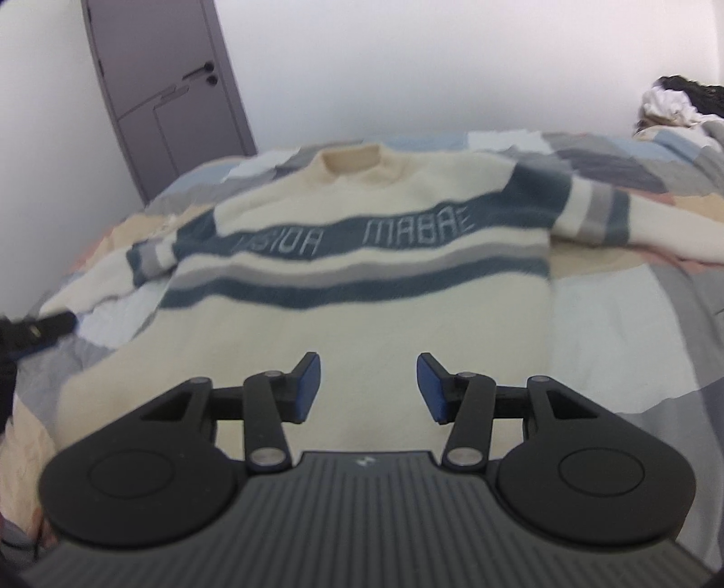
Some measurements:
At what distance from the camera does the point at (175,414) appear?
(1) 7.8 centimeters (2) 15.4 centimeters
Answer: (1) 7.8 centimeters
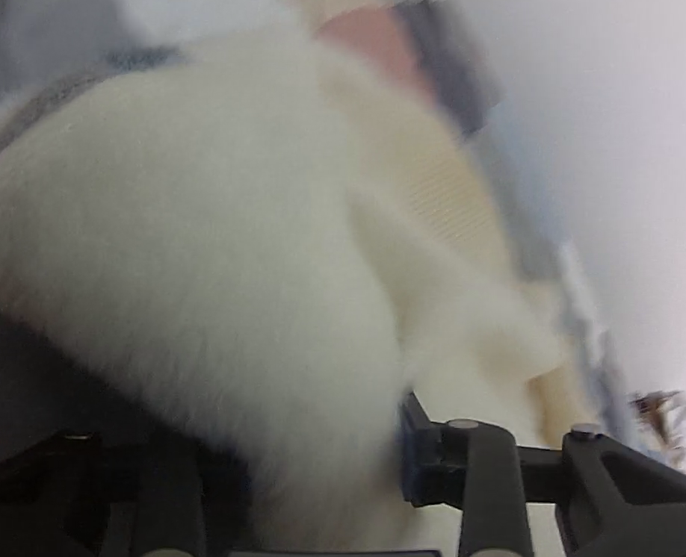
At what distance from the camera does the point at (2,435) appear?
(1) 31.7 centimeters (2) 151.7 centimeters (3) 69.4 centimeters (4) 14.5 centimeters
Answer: (4) 14.5 centimeters
